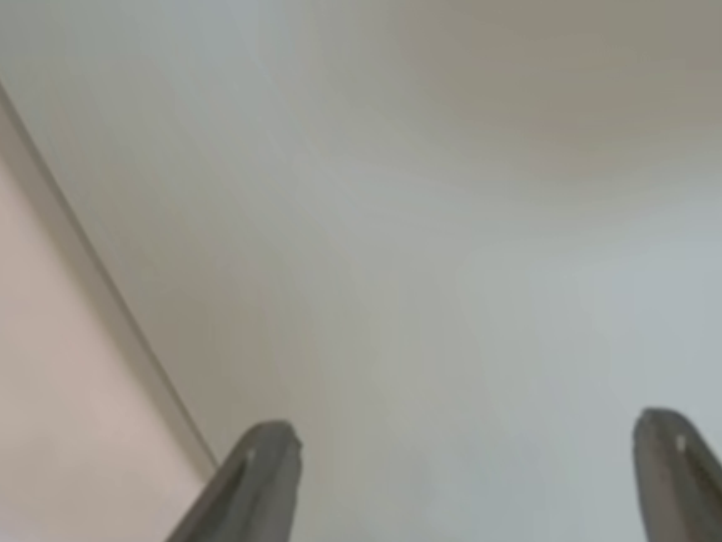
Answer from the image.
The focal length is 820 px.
**Question:** What's the camera depth reading for point (702, 274)?
**Answer:** 21.8cm, roughly.

**Question:** What's the camera's distance to point (137, 220)?
**Answer:** Point (137, 220) sits about 23.4cm away.

**Question:** Please estimate how far point (492, 361) lies from point (519, 424).
**Answer:** It's about 3.2cm.

**Question:** How far from the camera would you say point (27, 142) is?
**Answer:** Estimated at 22.6cm.

**Question:** Farther one, point (519, 424) or point (654, 174)?
**Answer:** Point (519, 424) is the more distant one.

**Question:** Please report the distance between the lens and point (0, 381).
**Answer:** Roughly 28.9cm from the viewpoint.

**Question:** How far is point (492, 361) from me, looking through this camera?
**Answer:** Close to 25.2cm.

**Question:** How far is point (27, 142) from point (0, 381)?
**Answer:** Just about 10.1cm.

